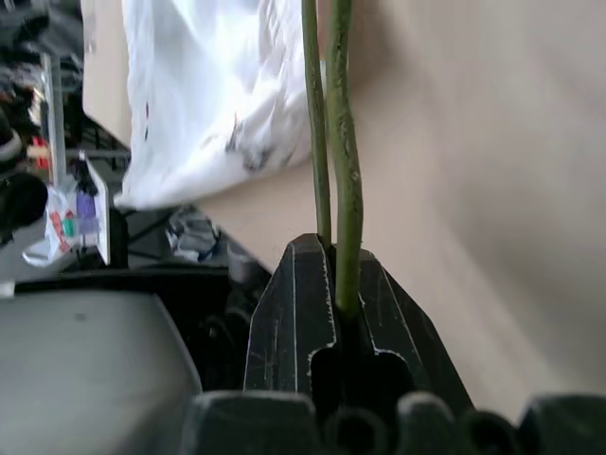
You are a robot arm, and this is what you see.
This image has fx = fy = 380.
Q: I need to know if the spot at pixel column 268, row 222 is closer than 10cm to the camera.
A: No.
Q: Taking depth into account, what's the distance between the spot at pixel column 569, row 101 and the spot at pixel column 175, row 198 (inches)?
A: 9.7in.
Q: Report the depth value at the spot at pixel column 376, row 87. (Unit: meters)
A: 0.140m.
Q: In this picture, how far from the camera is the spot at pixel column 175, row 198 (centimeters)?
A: 28.2cm.
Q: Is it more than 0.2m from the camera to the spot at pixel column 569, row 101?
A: No.
